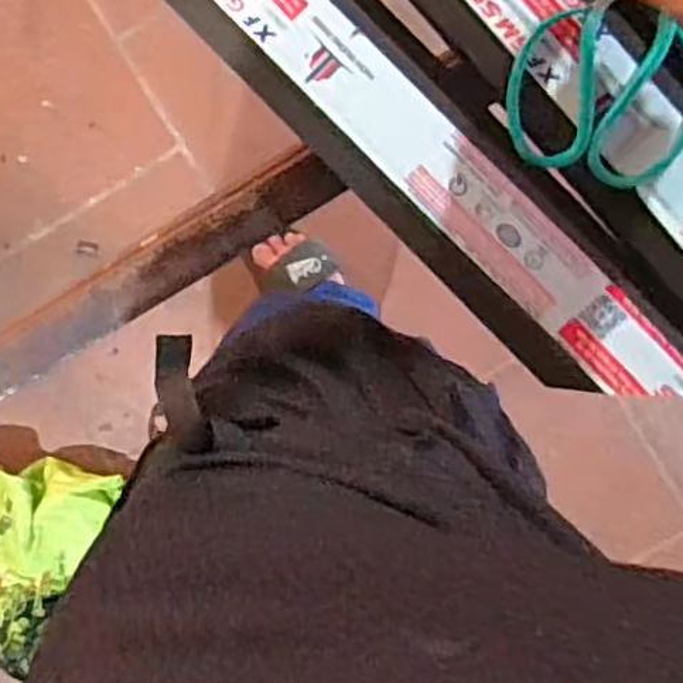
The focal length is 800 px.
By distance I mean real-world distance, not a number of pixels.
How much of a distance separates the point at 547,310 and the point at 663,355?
65 mm

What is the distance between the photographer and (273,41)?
0.411 metres

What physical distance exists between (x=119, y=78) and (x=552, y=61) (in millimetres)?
961

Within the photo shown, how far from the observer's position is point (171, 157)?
1259 millimetres

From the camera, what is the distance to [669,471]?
4.683 ft

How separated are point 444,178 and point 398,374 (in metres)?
0.140

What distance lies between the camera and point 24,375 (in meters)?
0.497

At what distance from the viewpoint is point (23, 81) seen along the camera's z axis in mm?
1213

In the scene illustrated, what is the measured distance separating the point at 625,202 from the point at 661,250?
1.30 inches

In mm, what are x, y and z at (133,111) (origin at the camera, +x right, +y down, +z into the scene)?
(-339, -376, 1233)

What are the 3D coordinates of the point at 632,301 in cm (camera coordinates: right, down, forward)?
(15.3, -2.6, 46.2)

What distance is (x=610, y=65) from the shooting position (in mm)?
429

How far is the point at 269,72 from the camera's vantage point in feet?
1.383

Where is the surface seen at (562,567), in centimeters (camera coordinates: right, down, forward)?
(8.4, 8.5, 36.2)

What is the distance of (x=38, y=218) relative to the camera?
127.3cm

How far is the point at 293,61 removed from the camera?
0.415 metres

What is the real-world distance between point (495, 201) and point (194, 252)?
0.179 meters

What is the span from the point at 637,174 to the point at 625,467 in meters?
1.106
